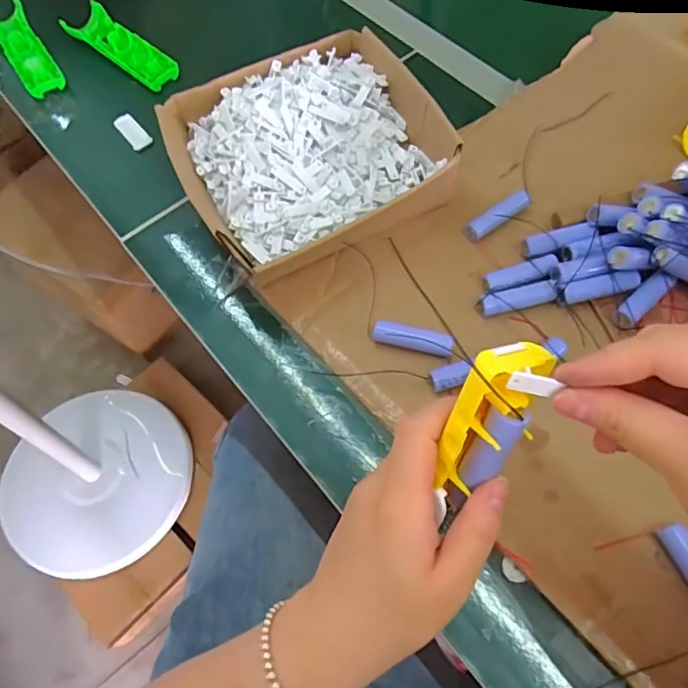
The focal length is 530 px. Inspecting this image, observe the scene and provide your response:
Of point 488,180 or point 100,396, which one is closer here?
point 488,180

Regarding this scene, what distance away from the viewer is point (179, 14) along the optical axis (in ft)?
2.493

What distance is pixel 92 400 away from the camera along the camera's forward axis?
113.7 cm

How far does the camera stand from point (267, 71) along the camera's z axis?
0.539 m

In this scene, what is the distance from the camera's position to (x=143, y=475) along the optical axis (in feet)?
3.439

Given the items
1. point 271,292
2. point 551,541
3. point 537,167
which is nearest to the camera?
point 551,541

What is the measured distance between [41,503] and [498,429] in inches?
42.33

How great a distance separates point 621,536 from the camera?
0.373 m

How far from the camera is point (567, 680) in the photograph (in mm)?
351

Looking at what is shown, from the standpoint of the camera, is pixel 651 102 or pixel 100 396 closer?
pixel 651 102

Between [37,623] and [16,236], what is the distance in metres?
0.739

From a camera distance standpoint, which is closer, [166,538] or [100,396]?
[166,538]

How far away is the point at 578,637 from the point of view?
14.04 inches

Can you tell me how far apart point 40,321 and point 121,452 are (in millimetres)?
474

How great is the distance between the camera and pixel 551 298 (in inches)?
17.65

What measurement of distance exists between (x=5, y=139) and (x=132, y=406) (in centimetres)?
59.1

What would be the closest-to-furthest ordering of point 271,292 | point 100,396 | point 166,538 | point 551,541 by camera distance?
point 551,541 < point 271,292 < point 166,538 < point 100,396

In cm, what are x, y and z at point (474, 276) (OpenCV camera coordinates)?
(11.9, -6.1, 48.4)

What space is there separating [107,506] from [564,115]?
3.282 feet

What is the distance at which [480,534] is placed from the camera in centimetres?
24.9

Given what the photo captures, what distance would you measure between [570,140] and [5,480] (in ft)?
3.799

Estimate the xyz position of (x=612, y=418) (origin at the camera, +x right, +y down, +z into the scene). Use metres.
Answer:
(0.107, 0.030, 0.212)

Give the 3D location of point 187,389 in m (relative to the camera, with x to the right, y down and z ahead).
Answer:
(-0.330, 0.095, 1.127)
